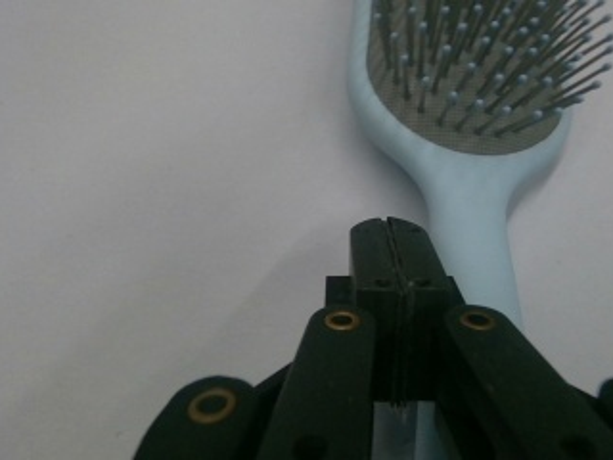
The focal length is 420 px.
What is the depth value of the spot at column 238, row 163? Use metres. Approximately 0.139 metres.
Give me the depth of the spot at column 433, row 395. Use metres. Approximately 0.076 metres.
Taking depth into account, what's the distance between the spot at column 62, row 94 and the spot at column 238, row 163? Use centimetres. Approximately 7.6 centimetres.
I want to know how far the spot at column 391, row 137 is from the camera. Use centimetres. Approximately 10.5 centimetres.
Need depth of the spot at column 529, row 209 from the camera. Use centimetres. Approximately 12.1 centimetres.
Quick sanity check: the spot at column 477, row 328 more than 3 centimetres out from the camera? Yes.
